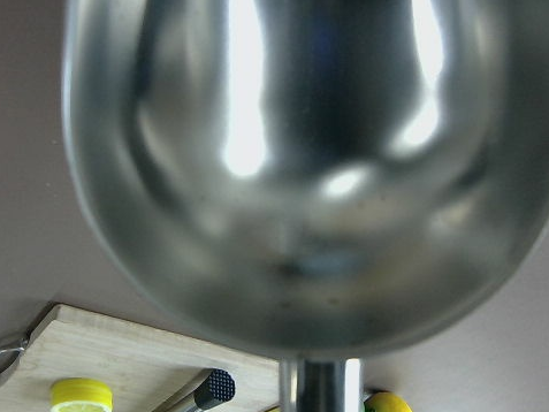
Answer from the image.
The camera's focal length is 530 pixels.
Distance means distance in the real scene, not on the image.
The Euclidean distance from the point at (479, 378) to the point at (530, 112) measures 55.5 centimetres.
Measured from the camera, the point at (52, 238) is 39.4 centimetres away.
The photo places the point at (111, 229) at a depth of 16.0 centimetres.
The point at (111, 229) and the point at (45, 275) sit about 30.4 centimetres from each other.
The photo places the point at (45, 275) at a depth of 42.7 centimetres.
